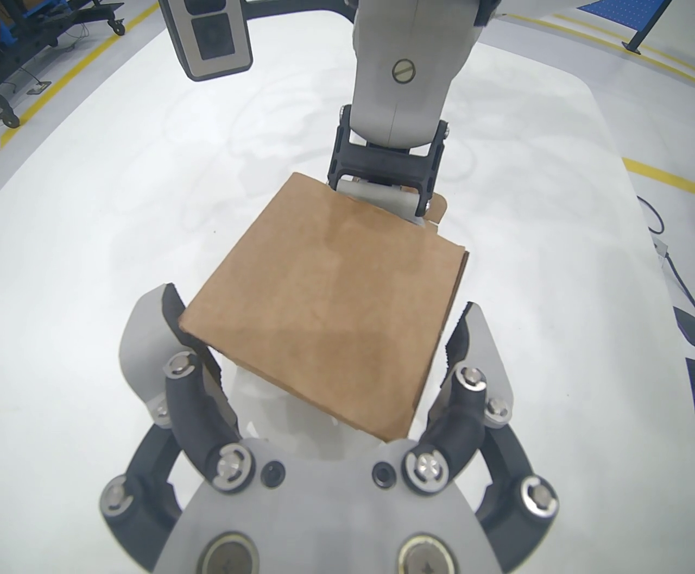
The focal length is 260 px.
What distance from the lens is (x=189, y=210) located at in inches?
7.87

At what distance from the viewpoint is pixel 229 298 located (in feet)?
0.289

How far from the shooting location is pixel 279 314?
0.285ft

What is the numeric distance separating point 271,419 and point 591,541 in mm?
200

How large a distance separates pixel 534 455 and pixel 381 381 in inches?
5.48

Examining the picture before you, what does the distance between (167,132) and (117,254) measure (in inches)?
5.22

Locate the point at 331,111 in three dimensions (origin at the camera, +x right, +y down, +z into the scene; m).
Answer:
(0.000, -0.182, 0.258)

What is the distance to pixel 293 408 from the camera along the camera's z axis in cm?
14.8

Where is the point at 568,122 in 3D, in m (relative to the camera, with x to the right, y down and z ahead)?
(0.287, -0.206, 0.290)

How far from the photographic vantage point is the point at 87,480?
125 mm

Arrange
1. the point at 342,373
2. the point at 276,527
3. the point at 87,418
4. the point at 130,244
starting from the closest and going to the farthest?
the point at 276,527 → the point at 342,373 → the point at 87,418 → the point at 130,244

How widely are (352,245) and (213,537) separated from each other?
0.296 ft

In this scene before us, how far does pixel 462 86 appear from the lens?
298mm

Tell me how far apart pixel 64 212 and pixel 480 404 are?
0.979 ft

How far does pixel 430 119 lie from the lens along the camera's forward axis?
0.106 m

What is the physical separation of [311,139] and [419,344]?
224 millimetres

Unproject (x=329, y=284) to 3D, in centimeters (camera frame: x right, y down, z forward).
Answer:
(-0.1, -0.3, 9.4)

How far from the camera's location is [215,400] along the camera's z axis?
76 millimetres

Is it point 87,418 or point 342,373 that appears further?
point 87,418

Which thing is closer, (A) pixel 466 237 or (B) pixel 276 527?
(B) pixel 276 527

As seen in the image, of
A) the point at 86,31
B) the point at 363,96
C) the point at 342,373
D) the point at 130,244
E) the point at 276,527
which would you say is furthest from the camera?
the point at 86,31

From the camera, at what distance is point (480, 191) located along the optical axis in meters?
0.230

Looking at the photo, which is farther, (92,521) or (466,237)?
(466,237)
